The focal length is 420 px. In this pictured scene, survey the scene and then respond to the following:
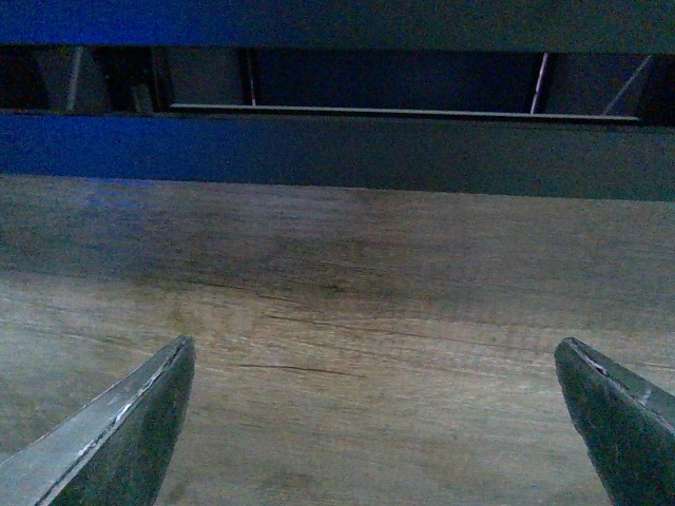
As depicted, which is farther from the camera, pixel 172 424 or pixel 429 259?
pixel 429 259

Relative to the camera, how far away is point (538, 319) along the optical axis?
0.25m

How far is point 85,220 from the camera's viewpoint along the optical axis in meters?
0.27

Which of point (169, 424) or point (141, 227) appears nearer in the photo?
point (169, 424)

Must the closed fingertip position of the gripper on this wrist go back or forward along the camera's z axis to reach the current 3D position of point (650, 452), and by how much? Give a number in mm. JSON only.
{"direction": "back", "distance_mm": 26}

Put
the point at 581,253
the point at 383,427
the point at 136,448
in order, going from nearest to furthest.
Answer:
the point at 136,448 → the point at 581,253 → the point at 383,427

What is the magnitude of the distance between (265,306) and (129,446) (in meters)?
0.20

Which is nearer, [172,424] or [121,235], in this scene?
[172,424]

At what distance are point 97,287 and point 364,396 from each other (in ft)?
0.65

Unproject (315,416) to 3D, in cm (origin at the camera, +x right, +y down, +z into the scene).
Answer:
(-1.6, 11.7, 30.8)

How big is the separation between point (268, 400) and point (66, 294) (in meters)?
0.16

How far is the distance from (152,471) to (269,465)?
28.1 centimetres

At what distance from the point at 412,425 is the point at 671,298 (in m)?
0.18

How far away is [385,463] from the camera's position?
320mm

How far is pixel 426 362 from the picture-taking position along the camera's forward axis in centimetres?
27.6

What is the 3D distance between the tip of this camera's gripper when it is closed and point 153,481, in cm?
5.3

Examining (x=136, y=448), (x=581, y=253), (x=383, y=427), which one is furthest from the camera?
(x=383, y=427)

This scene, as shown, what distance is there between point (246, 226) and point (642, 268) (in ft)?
0.76

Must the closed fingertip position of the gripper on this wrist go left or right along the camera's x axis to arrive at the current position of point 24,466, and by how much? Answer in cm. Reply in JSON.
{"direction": "left", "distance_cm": 5.3}

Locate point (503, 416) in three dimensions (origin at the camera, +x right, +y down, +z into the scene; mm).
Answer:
(115, 110, 289)

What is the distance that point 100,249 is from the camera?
0.27m

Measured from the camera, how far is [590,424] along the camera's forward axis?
88mm

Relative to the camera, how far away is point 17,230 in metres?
0.27

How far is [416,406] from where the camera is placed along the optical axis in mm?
294

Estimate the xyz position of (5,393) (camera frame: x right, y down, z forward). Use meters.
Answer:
(-0.257, 0.105, 0.322)

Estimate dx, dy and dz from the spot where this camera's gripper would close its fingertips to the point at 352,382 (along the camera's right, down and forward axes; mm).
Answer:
(3, 63, 190)

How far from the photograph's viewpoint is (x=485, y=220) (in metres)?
0.24
